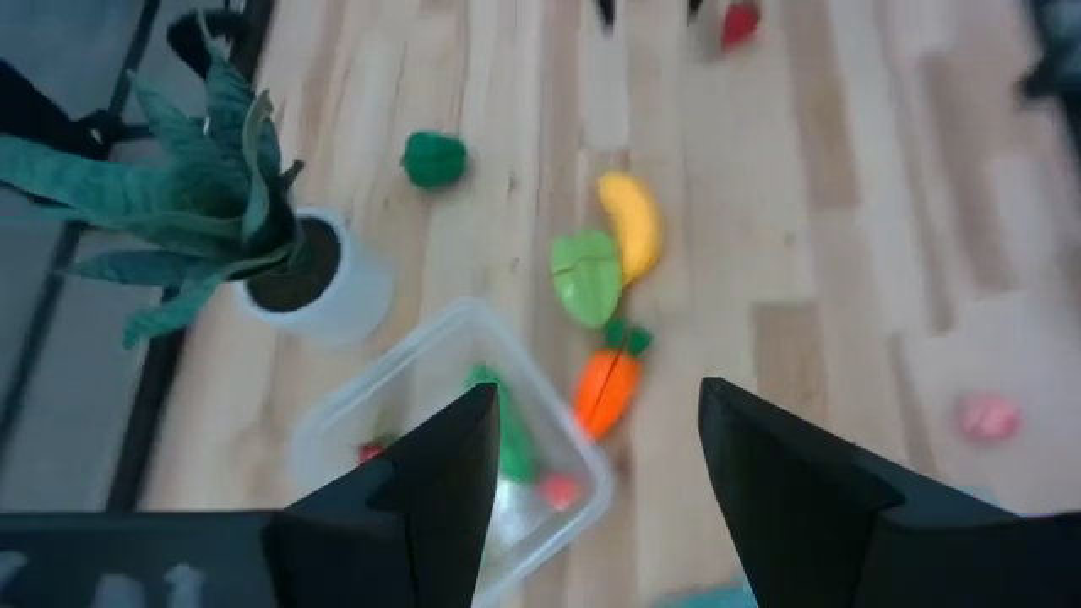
Is the pink ball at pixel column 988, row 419 neither right of the centre nor in the exact middle of the photo?
[A] yes
[B] no
=> [B]
Would cropping away the left half of the photo leave the pink ball in it?
[A] yes
[B] no
=> [A]
Sliding a ruler held flat across the picture from its top edge downward, which of the yellow banana or the orange carrot does the ruler reach first?
[A] the yellow banana
[B] the orange carrot
=> [A]
If you crop this photo a little at a time from the bottom edge, which of the orange carrot or the yellow banana gets cut off first?
[A] the orange carrot
[B] the yellow banana
=> [A]
